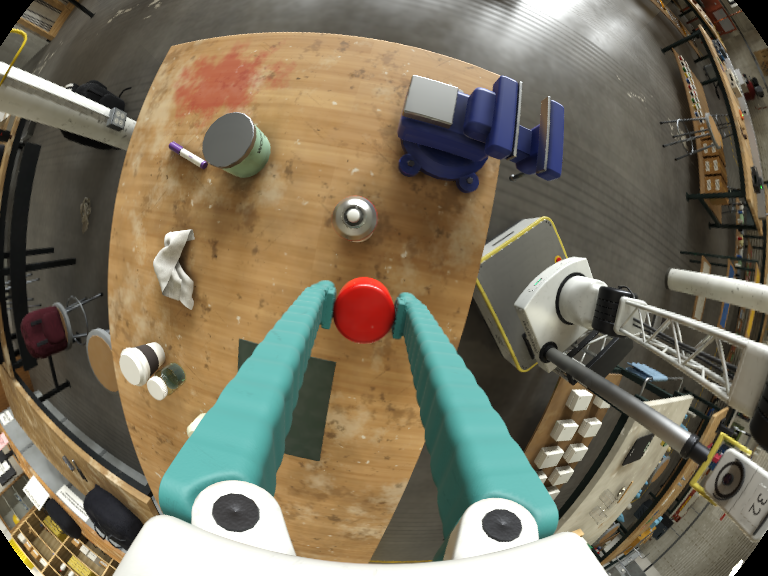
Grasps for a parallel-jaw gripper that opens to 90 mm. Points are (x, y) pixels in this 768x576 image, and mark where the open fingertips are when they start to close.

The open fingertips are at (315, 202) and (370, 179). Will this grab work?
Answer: No

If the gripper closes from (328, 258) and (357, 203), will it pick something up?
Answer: No

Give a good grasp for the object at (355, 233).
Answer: [[327, 230], [382, 208]]

